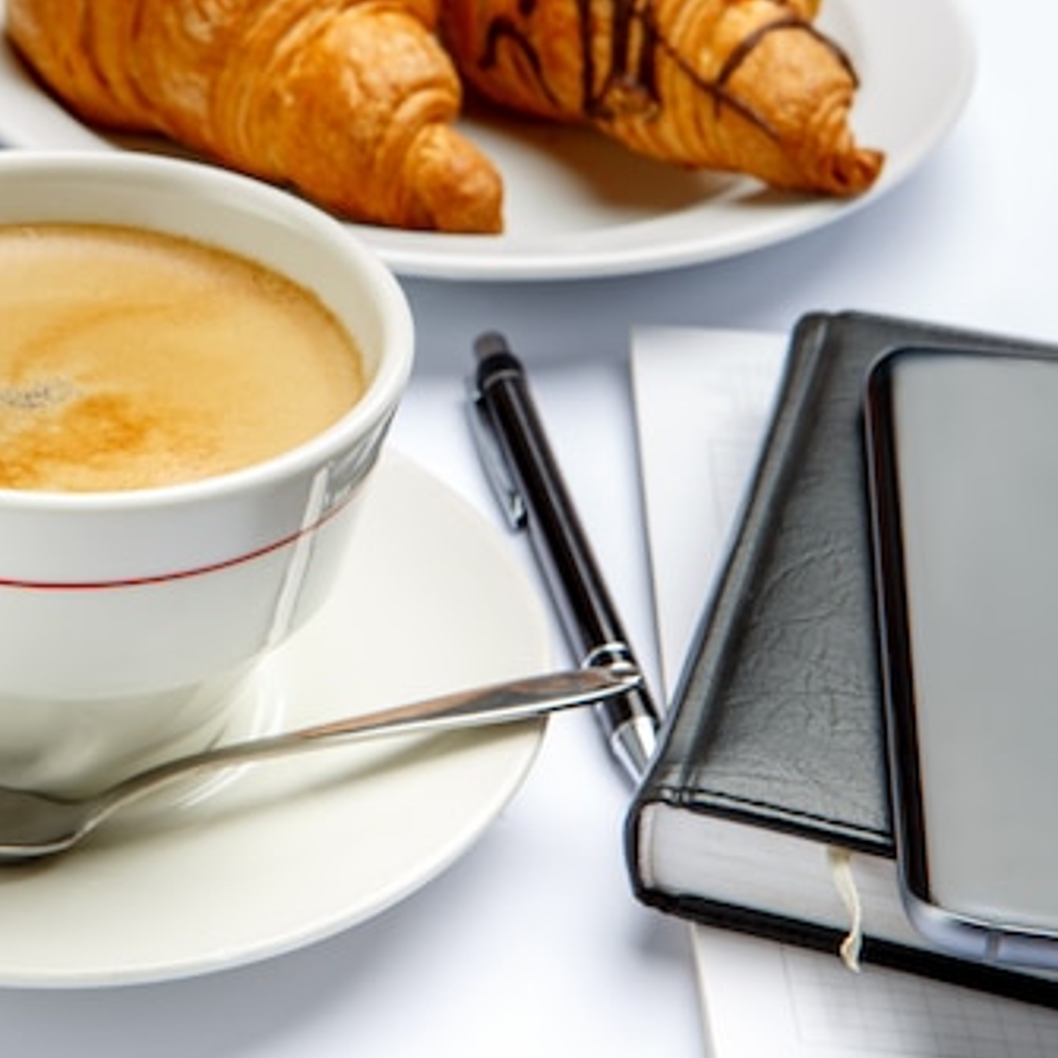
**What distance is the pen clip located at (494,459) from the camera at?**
The depth is 64.8 cm.

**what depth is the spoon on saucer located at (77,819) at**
I'd say 53.8 cm.

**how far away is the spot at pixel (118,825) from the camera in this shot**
About 54.4 cm.

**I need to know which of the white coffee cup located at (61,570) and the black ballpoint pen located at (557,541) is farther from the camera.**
Farther: the black ballpoint pen

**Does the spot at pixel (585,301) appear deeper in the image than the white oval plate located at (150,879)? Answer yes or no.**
Yes

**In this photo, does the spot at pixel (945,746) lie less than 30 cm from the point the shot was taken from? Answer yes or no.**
No

